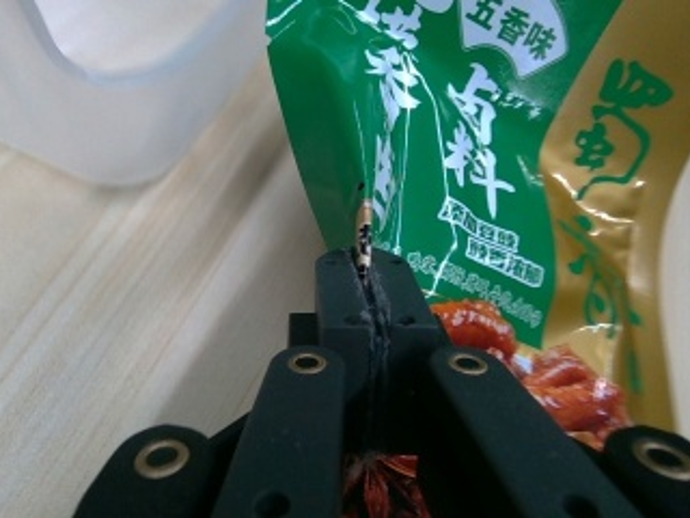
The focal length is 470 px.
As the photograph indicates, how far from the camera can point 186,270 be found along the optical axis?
0.459 ft

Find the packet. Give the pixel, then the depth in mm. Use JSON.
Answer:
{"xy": [464, 141], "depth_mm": 158}

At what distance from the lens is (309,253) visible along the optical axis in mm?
154

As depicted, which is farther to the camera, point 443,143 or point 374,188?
point 443,143

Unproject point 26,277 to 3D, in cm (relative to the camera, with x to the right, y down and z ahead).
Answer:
(-9.0, 0.5, 12.6)

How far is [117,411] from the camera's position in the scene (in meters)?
0.12

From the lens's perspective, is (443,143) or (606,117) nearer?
(443,143)

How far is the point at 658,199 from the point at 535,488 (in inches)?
6.89

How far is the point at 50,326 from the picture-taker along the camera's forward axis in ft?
0.40

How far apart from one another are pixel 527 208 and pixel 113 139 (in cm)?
14.3

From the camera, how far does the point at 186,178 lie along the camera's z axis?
0.511 ft

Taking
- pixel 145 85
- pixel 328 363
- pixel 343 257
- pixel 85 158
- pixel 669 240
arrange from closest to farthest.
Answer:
pixel 328 363 < pixel 343 257 < pixel 85 158 < pixel 145 85 < pixel 669 240

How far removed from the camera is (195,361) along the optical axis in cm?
12.8

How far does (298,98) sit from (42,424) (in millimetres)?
102

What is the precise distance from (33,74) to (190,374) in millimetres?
86

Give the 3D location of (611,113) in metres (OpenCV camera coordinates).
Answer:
(0.096, -0.053, 0.174)

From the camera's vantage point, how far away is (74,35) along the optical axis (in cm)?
17.2

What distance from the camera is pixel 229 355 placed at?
0.13 meters
